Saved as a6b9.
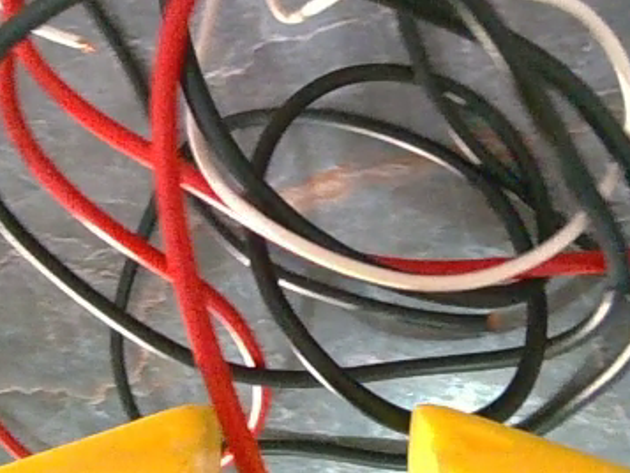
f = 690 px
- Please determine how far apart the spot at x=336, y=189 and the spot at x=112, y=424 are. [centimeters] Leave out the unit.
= 8.7
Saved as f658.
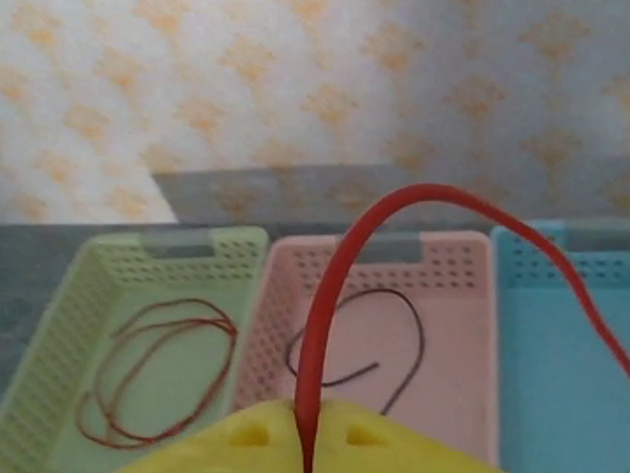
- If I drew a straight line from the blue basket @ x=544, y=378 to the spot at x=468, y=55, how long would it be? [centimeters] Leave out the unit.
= 29.4
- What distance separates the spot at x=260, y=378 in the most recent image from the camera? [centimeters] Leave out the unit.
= 62.5
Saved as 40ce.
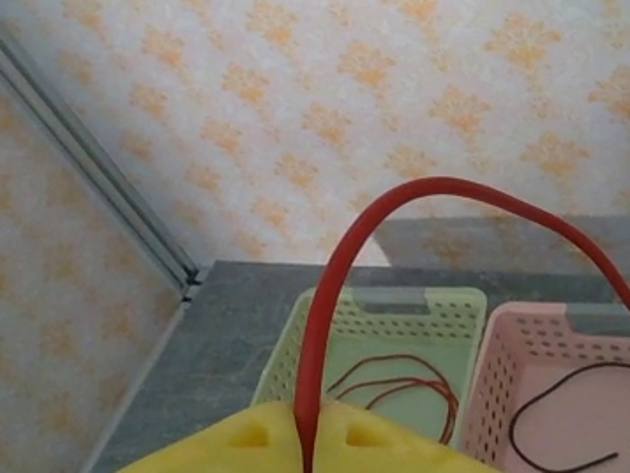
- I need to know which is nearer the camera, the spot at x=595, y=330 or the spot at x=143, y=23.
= spot at x=595, y=330
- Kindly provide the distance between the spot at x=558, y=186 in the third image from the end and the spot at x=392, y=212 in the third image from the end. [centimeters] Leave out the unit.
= 3.1
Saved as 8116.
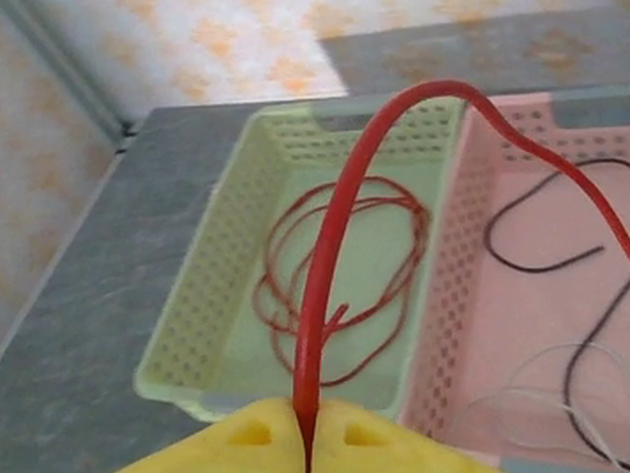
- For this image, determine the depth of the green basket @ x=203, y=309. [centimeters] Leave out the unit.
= 58.5
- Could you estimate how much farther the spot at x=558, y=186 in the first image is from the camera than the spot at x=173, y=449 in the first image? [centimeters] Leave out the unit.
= 4.2
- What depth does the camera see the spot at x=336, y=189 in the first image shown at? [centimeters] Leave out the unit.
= 13.7
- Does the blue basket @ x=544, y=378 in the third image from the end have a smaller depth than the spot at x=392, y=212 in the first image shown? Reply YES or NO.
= NO
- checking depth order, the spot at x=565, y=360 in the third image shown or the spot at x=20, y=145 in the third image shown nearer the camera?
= spot at x=565, y=360 in the third image shown
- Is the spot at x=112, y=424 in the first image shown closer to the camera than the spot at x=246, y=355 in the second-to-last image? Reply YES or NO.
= YES
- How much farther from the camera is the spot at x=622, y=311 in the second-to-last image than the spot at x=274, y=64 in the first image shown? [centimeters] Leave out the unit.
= 43.5
